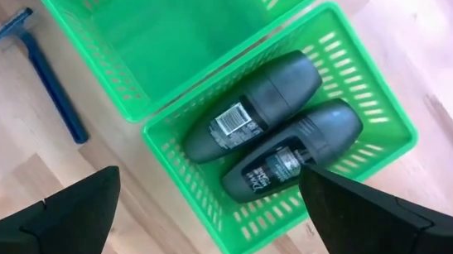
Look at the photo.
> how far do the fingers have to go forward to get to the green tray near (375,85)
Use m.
0.080 meters
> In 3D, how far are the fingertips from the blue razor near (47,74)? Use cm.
18.6 centimeters
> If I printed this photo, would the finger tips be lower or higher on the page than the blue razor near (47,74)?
lower
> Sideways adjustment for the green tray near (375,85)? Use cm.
right by 11.0 centimeters
